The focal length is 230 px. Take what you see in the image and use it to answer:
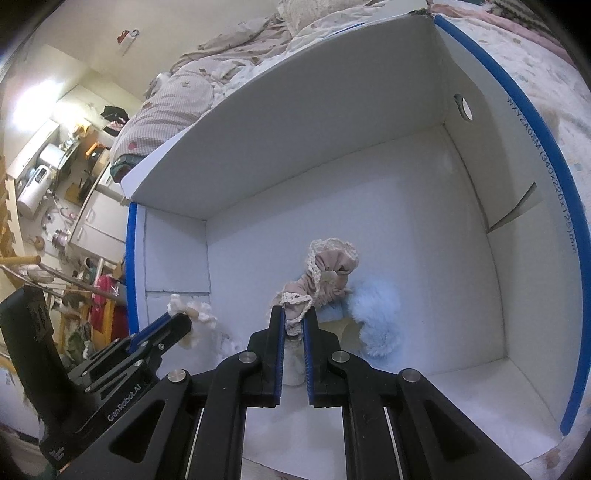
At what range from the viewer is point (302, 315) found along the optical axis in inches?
4.63

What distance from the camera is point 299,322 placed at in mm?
119

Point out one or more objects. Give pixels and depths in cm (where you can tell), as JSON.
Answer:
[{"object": "cream scrunchie", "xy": [196, 314], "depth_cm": 19.6}, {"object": "pink lace-trimmed scrunchie", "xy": [329, 270]}]

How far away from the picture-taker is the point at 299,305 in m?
0.122

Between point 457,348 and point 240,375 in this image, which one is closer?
point 240,375

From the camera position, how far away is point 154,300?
0.221 metres

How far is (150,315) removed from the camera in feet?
0.692

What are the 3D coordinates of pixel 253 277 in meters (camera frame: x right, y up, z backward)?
(-0.046, -0.024, -0.255)

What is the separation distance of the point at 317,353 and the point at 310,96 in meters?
0.161

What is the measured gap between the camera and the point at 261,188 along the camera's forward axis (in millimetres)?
258

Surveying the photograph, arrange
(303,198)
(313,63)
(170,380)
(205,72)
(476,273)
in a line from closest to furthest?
(170,380)
(313,63)
(476,273)
(303,198)
(205,72)

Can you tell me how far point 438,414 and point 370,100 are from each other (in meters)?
0.191

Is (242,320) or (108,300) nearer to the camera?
(242,320)

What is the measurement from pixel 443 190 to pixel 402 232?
0.053 meters

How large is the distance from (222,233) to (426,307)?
0.255m

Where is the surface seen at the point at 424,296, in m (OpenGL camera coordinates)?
(0.104, -0.032, -0.159)

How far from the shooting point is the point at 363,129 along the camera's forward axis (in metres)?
0.171

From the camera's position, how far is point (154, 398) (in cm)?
5.2
